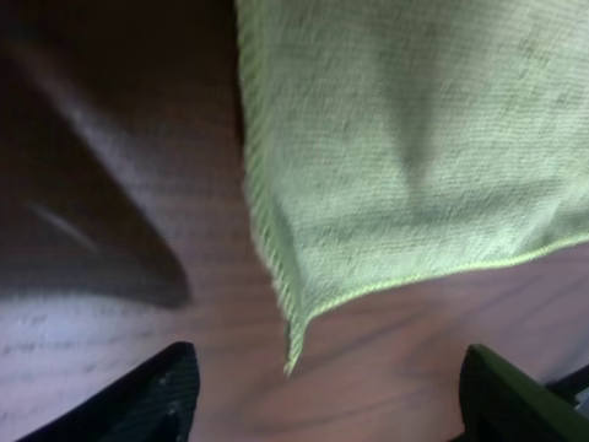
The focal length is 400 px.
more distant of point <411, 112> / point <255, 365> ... point <255, 365>
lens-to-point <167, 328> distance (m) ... 0.110
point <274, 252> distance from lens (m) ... 0.097
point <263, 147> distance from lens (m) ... 0.085
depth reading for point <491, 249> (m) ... 0.143
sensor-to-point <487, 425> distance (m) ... 0.077
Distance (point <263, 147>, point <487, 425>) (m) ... 0.073
